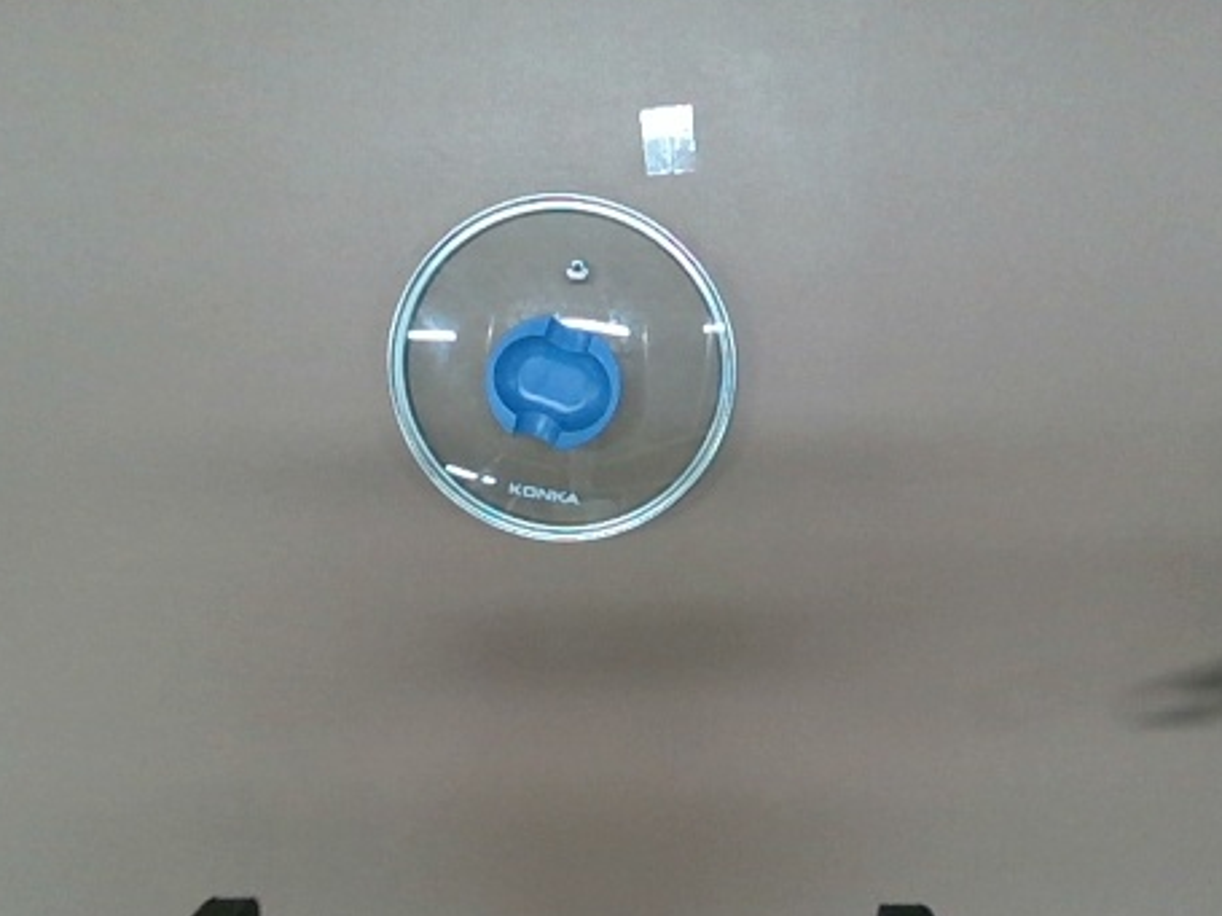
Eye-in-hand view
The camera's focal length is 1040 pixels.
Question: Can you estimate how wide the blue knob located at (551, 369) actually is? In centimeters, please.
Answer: 6.0

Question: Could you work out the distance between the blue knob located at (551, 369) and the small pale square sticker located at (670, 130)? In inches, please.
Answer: 5.0

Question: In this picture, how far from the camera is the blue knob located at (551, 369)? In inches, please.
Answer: 18.6

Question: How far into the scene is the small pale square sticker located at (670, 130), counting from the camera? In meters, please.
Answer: 0.486

